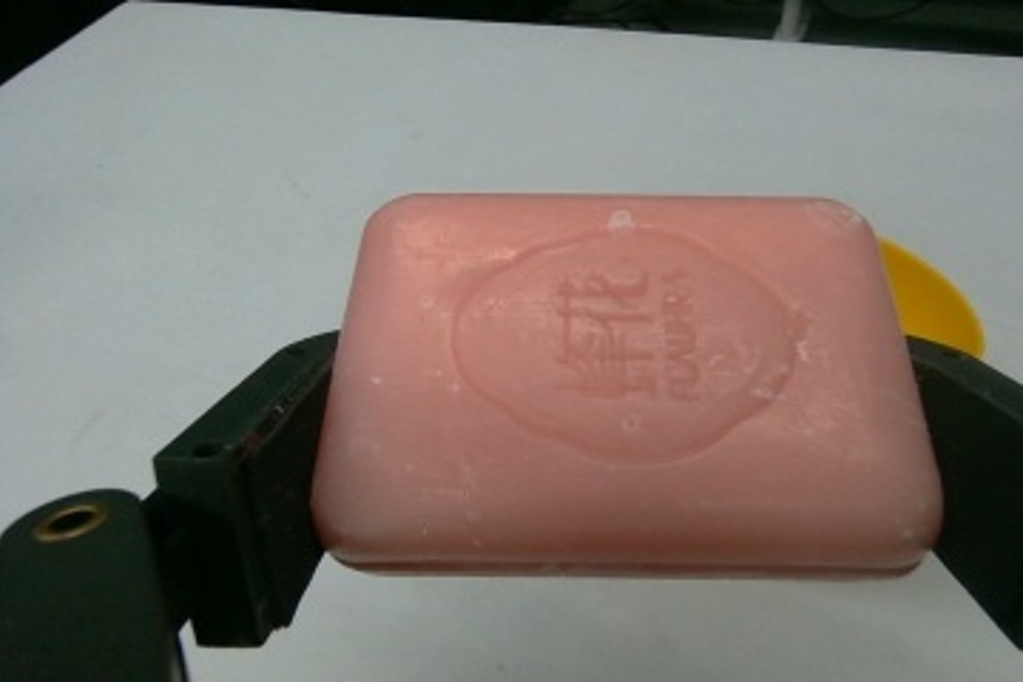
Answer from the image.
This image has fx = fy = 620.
To reach the pink soap bar, the yellow bowl seen at [942, 319] would have to move horizontally in the image, toward the left.
Pushing the yellow bowl seen at [942, 319] to the pink soap bar moves it, in depth from the camera, closer
